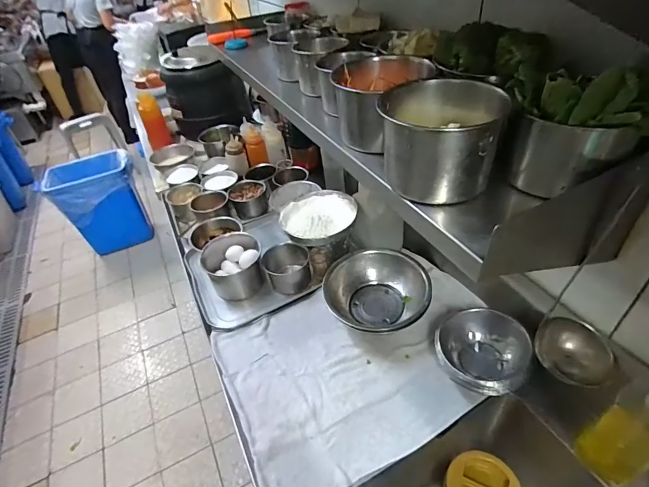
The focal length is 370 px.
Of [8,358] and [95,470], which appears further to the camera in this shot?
[8,358]

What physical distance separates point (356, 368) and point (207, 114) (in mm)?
1209

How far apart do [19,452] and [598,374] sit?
200.9 cm

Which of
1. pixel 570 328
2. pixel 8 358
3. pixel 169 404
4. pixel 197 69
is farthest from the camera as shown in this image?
pixel 8 358

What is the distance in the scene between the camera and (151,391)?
166.6 centimetres

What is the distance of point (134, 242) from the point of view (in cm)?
242.5

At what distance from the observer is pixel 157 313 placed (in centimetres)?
202.4

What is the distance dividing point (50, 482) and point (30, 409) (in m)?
0.371

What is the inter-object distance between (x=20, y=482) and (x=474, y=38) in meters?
2.034

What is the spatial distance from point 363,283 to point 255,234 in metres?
0.453

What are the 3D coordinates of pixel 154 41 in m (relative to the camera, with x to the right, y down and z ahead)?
(-1.074, -1.274, 2.356)

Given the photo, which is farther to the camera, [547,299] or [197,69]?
[197,69]

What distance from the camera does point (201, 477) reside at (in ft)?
4.579

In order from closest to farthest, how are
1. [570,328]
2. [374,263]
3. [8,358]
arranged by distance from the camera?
[570,328]
[374,263]
[8,358]

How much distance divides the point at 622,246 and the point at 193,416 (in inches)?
62.32

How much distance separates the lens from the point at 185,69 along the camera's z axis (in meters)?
1.435

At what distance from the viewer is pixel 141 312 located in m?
2.031

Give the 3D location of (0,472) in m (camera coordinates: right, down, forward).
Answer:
(-1.269, 0.898, 1.464)

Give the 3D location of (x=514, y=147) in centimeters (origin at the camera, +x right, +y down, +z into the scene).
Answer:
(24.1, -12.1, 47.3)

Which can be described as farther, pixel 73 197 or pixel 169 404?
pixel 73 197

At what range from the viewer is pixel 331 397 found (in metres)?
0.744

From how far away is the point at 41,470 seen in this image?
1452 mm

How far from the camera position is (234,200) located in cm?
115.4
